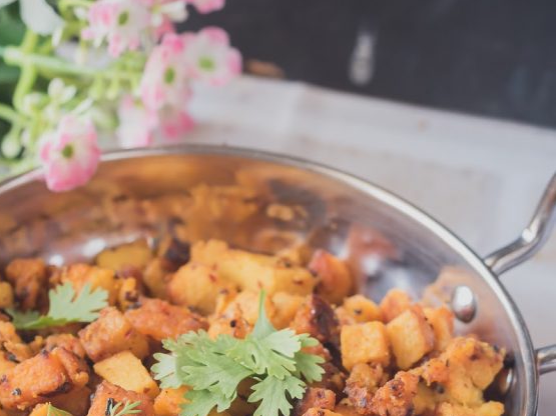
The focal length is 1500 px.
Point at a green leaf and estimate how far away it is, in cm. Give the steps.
Position in the image: (237, 367)
Opposite edges: (153, 373), (322, 365)
Size in the image = sqrt((322 - 153)**2 + (373 - 365)**2) = 169 px
Physical size ~ 4.6 cm
Distance from the camera = focal length * physical size / size in the image = 1500 * 4.6 / 169 = 40.8 cm
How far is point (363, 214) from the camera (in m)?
0.481
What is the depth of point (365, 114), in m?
0.592
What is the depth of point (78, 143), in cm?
45.7
